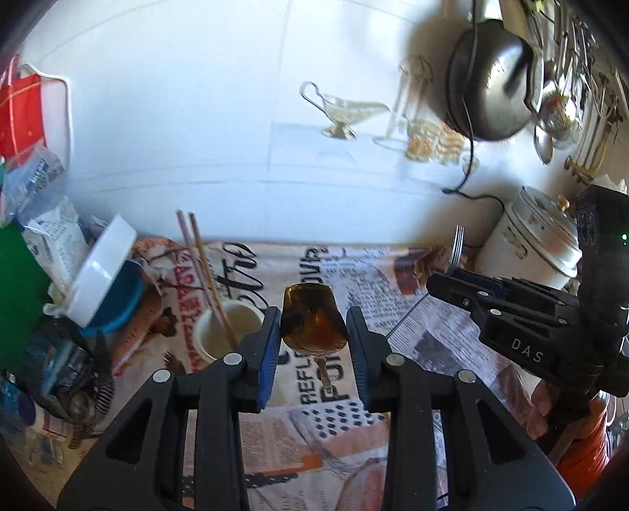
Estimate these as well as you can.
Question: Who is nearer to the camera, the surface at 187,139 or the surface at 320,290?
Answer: The surface at 320,290.

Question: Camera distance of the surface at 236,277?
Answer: About 16.8 in.

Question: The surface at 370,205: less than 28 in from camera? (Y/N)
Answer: Y.

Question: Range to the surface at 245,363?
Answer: About 3.0 in.

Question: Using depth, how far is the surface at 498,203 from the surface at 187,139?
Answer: About 26.3 in.

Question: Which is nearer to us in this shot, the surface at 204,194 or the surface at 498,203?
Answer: The surface at 204,194.

